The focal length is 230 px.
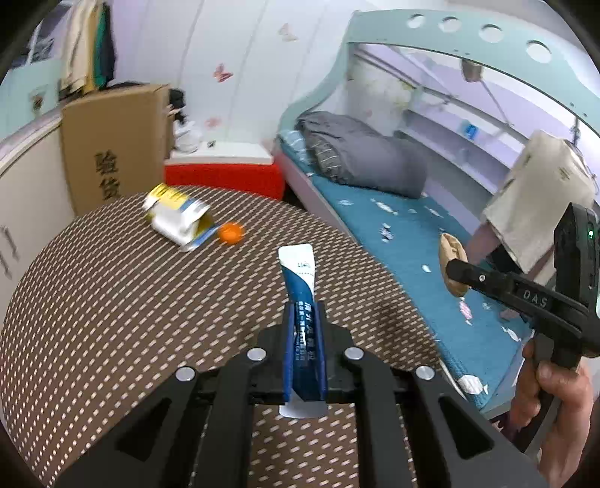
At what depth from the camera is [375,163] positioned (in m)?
1.25

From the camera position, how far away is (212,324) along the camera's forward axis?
20.2cm

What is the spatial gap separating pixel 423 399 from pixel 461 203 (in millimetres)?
1931

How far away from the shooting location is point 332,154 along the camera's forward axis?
3.837 ft

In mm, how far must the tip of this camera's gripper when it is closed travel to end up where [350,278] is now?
184

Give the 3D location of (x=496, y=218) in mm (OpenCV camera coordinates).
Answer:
(831, -139, 715)

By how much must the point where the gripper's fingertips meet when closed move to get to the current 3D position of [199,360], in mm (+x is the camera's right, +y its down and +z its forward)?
(-90, 62, 41)

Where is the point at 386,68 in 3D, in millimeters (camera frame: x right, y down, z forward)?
(696, -1502, 1358)

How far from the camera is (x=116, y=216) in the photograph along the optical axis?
0.26 metres

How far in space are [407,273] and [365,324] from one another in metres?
0.67

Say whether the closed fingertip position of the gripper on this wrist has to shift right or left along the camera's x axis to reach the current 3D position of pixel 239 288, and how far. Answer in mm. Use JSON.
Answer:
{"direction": "left", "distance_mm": 67}

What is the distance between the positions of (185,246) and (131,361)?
0.15m

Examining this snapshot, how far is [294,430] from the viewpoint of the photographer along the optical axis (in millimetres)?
148

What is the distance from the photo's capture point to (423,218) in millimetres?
1306

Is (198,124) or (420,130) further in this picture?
(420,130)

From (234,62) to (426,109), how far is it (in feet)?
5.41

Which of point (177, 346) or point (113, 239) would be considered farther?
point (113, 239)

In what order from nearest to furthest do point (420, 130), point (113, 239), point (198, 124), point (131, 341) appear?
point (131, 341), point (113, 239), point (198, 124), point (420, 130)

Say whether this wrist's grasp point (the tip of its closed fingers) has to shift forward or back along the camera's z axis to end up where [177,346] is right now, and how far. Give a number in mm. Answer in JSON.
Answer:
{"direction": "forward", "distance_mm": 43}

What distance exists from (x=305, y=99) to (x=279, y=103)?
0.20 meters

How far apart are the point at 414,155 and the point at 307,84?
35.89 inches

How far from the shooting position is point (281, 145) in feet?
5.03

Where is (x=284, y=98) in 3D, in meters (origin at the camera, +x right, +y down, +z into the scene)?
(-0.125, -1.071, 1.366)

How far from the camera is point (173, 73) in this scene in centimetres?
93.0

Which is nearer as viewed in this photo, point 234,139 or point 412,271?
point 412,271

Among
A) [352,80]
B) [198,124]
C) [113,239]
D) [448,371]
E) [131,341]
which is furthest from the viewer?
[352,80]

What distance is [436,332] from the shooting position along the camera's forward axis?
2.062 feet
